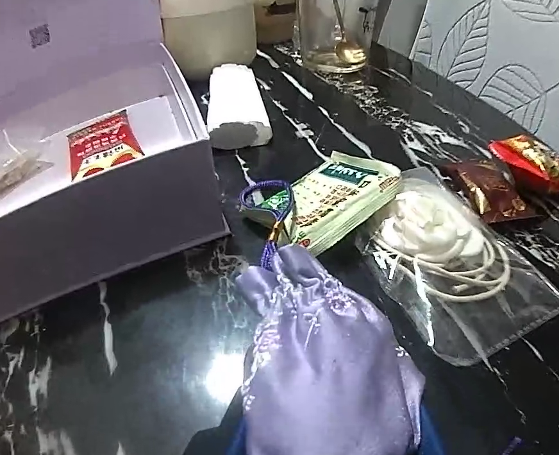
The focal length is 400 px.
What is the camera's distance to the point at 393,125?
29.3 cm

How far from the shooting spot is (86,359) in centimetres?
15.5

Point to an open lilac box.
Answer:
(33, 196)

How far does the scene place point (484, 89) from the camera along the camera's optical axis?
1.266ft

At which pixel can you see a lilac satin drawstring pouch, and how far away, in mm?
[328,375], 91 mm

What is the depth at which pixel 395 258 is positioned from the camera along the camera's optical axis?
177 mm

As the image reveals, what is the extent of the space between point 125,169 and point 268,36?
377mm

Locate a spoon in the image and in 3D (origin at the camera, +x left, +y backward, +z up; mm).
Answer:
(349, 53), at (-65, -369, 179)

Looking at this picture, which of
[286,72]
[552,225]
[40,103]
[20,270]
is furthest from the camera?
[286,72]

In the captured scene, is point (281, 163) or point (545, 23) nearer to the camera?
point (281, 163)

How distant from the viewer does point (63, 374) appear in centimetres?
14.9

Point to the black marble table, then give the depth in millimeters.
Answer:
(78, 388), 144 millimeters

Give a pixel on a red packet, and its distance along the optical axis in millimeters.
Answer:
(536, 163), 198 millimeters

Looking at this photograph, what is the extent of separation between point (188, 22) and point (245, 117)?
144 mm

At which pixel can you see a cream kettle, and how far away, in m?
(206,16), 0.323 m

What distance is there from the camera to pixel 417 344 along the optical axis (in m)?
0.151

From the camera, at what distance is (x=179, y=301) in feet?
0.575

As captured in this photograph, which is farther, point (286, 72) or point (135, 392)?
point (286, 72)

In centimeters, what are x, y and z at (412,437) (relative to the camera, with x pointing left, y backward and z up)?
(-3.4, -8.8, -5.4)

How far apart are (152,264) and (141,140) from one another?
13.5cm

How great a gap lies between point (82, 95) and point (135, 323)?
0.828ft

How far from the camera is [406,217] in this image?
0.185 metres

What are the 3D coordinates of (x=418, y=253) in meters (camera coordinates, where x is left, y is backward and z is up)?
(-0.064, -0.174, -0.011)
